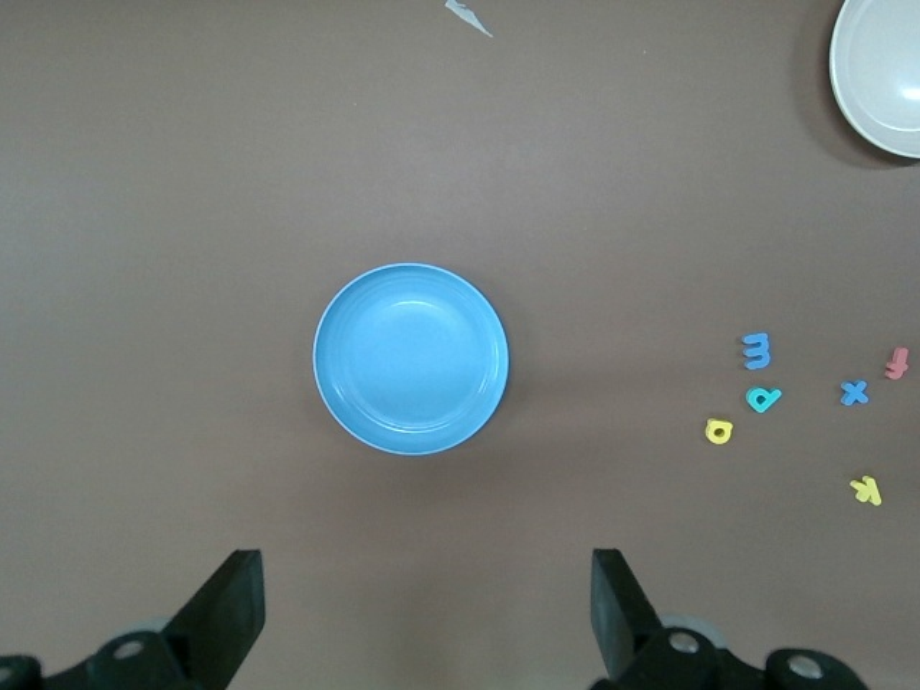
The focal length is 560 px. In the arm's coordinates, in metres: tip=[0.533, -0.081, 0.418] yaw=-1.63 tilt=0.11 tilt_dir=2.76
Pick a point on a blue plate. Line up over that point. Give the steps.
Blue plate: pixel (410, 348)
Going straight down, the gripper lands at: (468, 333)
Error right in the image ≈ -0.060 m
Error up in the image ≈ -0.015 m
Image right, in the arm's axes = (cos(yaw), sin(yaw)) = (cos(-1.63), sin(-1.63)) = (-0.059, -0.998)
Image up, in the arm's axes = (-sin(yaw), cos(yaw)) = (0.998, -0.059)
Move = error right × image right + error up × image up = -0.060 × (-0.059, -0.998) + (-0.015) × (0.998, -0.059) = (-0.011, 0.061) m
Target = tip + move = (0.533, -0.081) + (-0.011, 0.061) = (0.522, -0.020) m
Length of the move = √((-0.011)² + 0.061²) = 0.062 m
Lined up before the move (within 0.02 m)? 0.062 ≥ 0.02, so no
